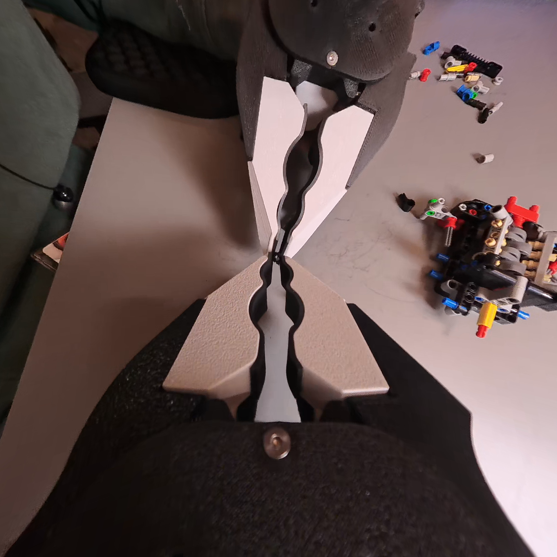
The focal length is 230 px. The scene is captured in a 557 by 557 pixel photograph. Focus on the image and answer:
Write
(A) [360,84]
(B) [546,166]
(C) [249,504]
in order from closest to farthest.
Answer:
(C) [249,504]
(A) [360,84]
(B) [546,166]

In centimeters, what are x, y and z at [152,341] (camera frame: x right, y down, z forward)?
(-4.2, 2.1, 7.7)

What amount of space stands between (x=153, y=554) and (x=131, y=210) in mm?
225

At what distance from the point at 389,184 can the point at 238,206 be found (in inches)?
5.40

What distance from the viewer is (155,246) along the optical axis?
0.638 feet

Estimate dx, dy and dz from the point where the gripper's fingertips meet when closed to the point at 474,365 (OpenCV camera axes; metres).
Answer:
(0.140, 0.076, 0.014)

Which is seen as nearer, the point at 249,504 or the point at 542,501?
the point at 249,504

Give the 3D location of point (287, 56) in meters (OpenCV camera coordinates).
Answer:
(0.004, -0.113, 0.119)

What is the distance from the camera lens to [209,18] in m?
0.201

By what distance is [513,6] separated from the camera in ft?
0.934

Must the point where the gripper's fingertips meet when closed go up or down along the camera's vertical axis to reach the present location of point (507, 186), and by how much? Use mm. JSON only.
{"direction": "up", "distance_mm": 69}

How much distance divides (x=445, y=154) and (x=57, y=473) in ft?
1.278

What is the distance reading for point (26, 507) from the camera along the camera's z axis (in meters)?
0.143

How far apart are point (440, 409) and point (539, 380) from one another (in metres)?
0.179

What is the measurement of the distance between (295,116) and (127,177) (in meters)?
0.172

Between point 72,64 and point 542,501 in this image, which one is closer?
point 542,501

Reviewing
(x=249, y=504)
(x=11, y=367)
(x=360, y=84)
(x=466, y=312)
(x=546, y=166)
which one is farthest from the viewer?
(x=546, y=166)

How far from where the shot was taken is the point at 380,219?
0.201 metres

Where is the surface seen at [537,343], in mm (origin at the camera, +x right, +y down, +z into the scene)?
(189, 47, 170)

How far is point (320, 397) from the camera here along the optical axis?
0.227ft

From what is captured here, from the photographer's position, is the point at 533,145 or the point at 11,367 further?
the point at 533,145

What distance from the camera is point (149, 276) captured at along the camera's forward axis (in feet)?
0.613

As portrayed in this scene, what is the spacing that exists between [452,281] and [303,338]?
0.149 metres

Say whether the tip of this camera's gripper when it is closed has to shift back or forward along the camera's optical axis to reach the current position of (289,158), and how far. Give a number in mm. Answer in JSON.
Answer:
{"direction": "forward", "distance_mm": 68}

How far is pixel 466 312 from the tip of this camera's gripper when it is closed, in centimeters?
13.1

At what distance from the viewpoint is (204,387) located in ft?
0.210

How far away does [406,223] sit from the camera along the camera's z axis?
20.0cm
